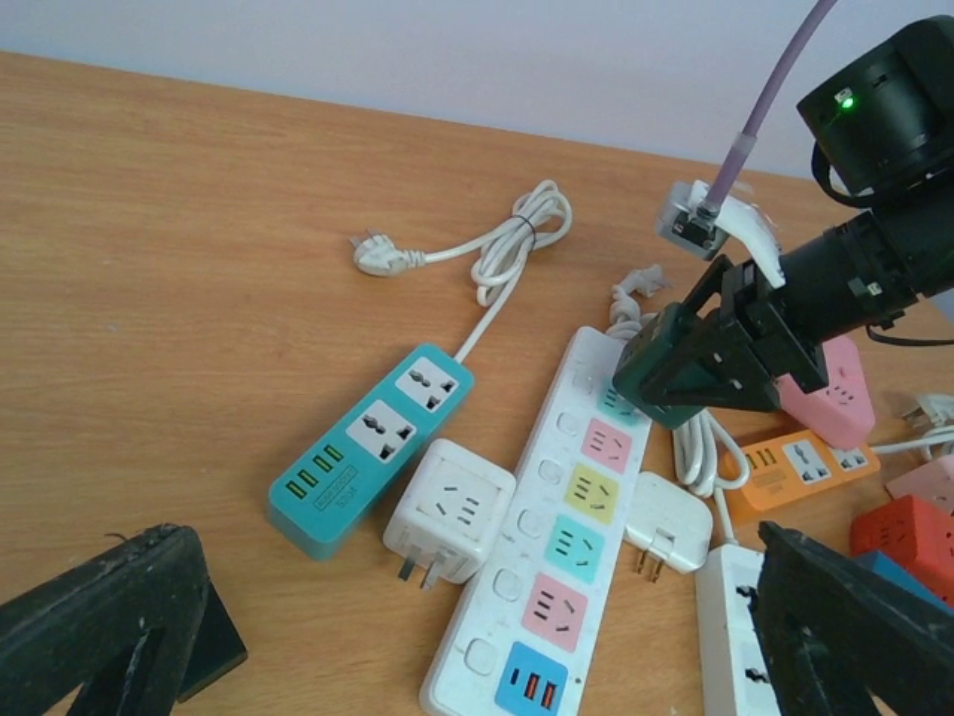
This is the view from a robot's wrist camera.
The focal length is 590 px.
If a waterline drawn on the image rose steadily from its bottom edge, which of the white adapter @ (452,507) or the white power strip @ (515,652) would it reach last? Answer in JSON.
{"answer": "the white adapter"}
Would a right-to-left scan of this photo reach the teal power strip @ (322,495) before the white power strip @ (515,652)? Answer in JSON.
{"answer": "no"}
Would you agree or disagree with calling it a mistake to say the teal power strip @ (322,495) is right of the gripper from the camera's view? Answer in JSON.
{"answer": "agree"}
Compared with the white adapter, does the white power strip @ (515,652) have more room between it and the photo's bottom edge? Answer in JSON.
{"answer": "no"}
